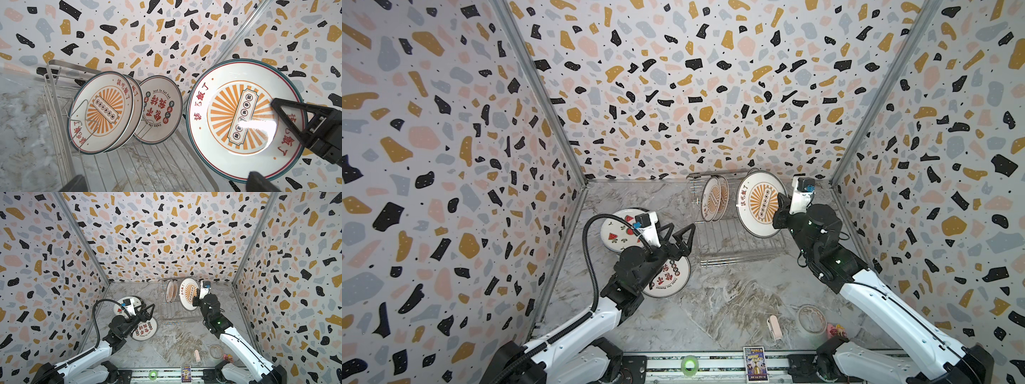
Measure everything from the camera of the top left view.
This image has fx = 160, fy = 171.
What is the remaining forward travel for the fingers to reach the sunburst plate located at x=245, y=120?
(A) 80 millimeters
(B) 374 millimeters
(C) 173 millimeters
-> C
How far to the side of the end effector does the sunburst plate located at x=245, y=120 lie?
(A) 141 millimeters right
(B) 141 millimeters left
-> A
